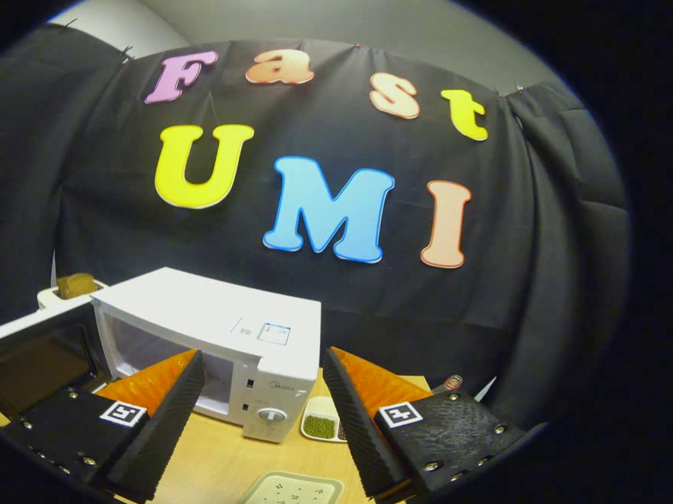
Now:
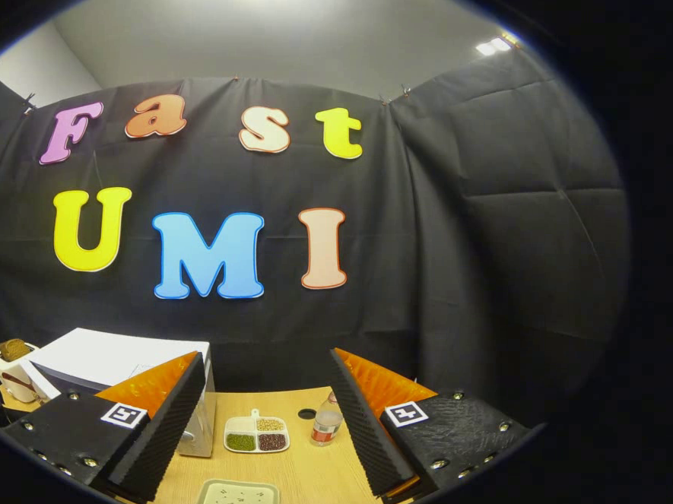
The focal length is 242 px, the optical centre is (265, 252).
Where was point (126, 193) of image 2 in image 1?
[248, 131]
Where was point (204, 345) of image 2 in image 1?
[314, 305]
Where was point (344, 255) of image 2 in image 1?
[466, 236]
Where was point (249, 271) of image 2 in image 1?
[371, 233]
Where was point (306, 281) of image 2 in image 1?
[425, 255]
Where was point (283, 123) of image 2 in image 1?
[411, 93]
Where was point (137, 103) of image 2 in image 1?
[256, 53]
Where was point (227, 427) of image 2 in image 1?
[308, 408]
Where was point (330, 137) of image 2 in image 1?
[457, 116]
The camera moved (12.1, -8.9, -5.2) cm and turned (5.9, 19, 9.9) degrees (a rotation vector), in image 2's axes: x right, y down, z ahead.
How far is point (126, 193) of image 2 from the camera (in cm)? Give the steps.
Match in image 1: (248, 131)
Lens distortion: too large to triangulate
Depth by eye ≈ 66.0 cm
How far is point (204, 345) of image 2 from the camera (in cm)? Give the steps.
Match in image 1: (314, 305)
Lens distortion: too large to triangulate
Depth by eye ≈ 55.8 cm
